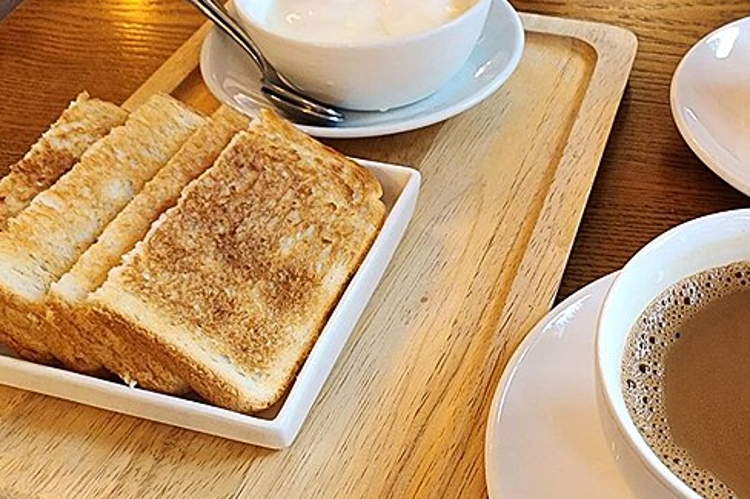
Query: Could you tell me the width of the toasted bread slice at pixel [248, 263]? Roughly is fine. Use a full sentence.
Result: From the image, the width of the toasted bread slice at pixel [248, 263] is estimated at 81 mm.
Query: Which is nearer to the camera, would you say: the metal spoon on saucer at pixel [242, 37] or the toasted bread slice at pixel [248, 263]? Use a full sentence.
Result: From the camera's viewpoint, the closer of the metal spoon on saucer at pixel [242, 37] and the toasted bread slice at pixel [248, 263] is the toasted bread slice.
